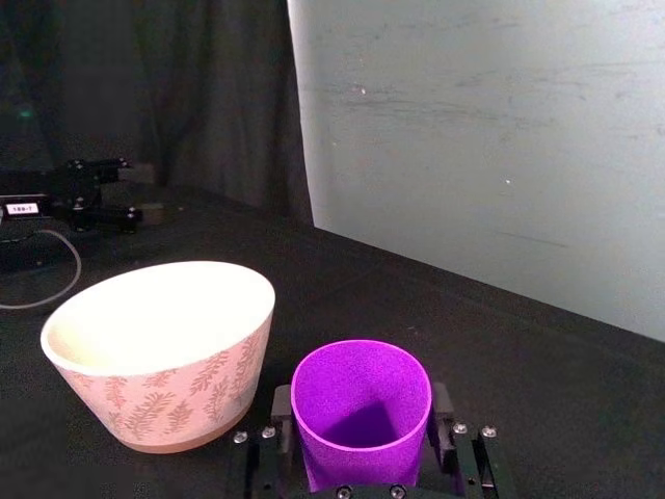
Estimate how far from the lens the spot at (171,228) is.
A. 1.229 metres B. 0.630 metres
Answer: B
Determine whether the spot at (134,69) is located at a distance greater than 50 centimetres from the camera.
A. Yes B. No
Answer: A
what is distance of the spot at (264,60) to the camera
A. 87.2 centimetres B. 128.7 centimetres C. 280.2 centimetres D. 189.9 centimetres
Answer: A
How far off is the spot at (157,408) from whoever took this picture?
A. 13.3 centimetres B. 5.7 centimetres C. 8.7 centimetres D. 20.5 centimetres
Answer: D
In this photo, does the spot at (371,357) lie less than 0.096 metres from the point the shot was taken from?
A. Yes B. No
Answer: B
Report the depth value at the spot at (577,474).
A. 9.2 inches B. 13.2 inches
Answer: A
